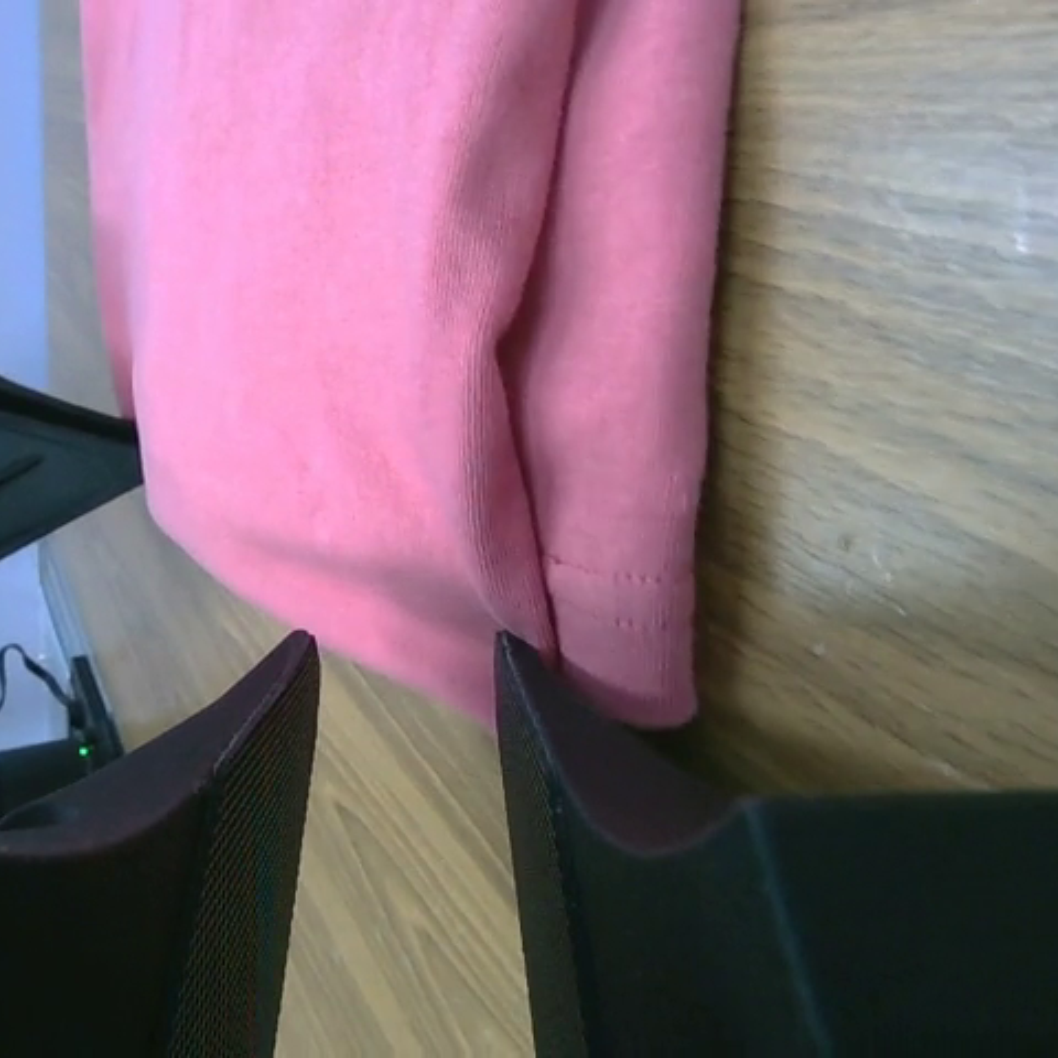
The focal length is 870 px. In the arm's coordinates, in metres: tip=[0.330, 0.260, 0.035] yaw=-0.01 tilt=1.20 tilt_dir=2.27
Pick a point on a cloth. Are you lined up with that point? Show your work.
Cloth: at (404, 236)
Going straight down, the gripper lands at: (456, 640)
Offset right in the image: about 0.008 m, after correcting for the viewing angle (in raw pixels, the point is left of the landing spot)
Offset up in the image: about 0.067 m
Image right, in the arm's axes = (cos(yaw), sin(yaw)) = (cos(-0.01), sin(-0.01)) = (1.000, -0.010)
Image up, in the arm's axes = (-sin(yaw), cos(yaw)) = (0.010, 1.000)
Move = offset right * image right + offset up * image up = 0.008 * (1.000, -0.010) + 0.067 * (0.010, 1.000) = (0.009, 0.067) m
Goal = tip + move = (0.330, 0.260) + (0.009, 0.067) = (0.339, 0.327) m
Length of the move = sqrt(0.009^2 + 0.067^2) = 0.068 m
Lined up (within 0.02 m)? 0.068 >= 0.02, so no
